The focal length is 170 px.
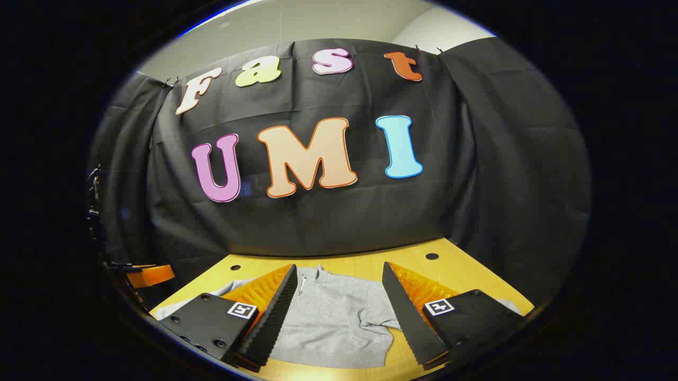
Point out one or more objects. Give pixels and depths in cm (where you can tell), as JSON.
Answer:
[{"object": "sleeve", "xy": [234, 286]}, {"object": "garment", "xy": [333, 317], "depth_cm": 33.0}]

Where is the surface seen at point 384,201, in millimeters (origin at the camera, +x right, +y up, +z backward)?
(184, -32, -683)

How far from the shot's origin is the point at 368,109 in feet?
2.128

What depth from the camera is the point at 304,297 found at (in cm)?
43.8

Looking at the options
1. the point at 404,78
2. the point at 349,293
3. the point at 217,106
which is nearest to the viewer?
the point at 349,293

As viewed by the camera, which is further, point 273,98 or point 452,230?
point 452,230

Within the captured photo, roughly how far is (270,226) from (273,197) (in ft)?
0.472

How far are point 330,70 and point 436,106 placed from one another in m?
0.578

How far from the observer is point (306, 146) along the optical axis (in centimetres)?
64.0

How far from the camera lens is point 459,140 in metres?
0.699

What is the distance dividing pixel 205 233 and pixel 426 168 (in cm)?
113.4

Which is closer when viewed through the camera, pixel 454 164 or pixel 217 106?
pixel 217 106

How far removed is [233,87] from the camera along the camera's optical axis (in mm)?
540

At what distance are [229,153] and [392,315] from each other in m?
0.840

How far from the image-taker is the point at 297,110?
616 mm

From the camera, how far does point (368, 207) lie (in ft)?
2.241

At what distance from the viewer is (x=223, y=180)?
1.960 ft

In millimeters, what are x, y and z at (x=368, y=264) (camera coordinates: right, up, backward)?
(112, -308, -611)
